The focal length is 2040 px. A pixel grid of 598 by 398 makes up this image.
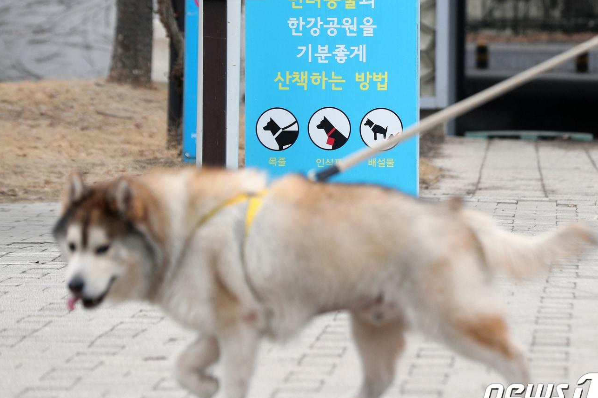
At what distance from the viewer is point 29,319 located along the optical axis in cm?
1270

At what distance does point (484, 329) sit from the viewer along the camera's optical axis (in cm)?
793

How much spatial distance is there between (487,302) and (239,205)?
110cm

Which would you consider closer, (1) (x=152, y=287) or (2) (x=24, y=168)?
(1) (x=152, y=287)

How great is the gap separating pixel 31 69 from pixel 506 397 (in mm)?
30723

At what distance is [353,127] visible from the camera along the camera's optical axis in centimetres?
1917

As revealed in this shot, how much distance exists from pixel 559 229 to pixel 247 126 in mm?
10662

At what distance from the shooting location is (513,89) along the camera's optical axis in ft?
201

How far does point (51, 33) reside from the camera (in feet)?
126

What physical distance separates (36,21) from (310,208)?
30663mm

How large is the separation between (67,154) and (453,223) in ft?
59.6

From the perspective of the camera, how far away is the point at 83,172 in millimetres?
24306

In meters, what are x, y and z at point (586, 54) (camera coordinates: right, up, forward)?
(10.18, 5.14, 72.47)

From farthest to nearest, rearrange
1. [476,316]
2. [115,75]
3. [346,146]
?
[115,75] → [346,146] → [476,316]

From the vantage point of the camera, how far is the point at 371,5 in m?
18.9

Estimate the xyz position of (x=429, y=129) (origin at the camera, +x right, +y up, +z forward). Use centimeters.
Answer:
(215, 114, 3354)

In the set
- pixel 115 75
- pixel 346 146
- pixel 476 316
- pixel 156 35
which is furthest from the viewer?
pixel 156 35

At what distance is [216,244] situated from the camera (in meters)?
8.12

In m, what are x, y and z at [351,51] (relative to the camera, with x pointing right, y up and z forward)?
(0.49, 1.37, 18.99)

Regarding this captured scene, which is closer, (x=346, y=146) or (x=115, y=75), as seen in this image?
(x=346, y=146)

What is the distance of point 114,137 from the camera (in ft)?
90.7

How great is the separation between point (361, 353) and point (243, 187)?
96 centimetres

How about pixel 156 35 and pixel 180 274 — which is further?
pixel 156 35
